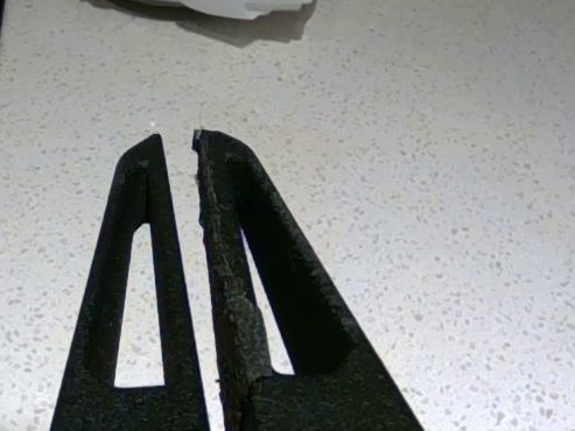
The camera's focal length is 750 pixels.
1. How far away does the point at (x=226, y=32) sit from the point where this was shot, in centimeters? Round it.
50 cm.
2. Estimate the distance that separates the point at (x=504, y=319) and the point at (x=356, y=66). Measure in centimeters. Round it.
19 cm.
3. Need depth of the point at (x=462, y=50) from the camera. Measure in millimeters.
515 mm.
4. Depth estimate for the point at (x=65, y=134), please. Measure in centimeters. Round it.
43 cm.
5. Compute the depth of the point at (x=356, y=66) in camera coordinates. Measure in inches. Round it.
19 in.
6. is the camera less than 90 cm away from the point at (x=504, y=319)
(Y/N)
Y.
